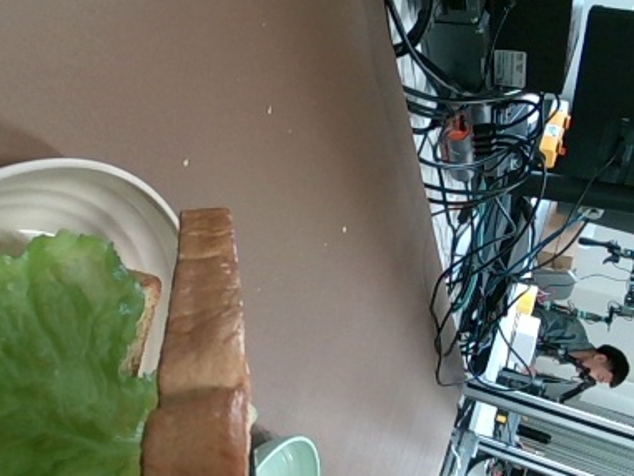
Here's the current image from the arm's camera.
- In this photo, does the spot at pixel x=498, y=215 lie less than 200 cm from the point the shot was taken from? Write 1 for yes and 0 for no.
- 1
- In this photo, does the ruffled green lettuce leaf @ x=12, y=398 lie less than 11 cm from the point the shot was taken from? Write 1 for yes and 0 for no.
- 0
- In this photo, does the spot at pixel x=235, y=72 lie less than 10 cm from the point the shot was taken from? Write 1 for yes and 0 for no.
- 0
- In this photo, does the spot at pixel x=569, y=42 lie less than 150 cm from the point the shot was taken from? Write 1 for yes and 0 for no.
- 1
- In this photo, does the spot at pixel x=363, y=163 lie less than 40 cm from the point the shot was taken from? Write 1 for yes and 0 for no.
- 0
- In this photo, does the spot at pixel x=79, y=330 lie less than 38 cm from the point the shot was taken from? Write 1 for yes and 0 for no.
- 1
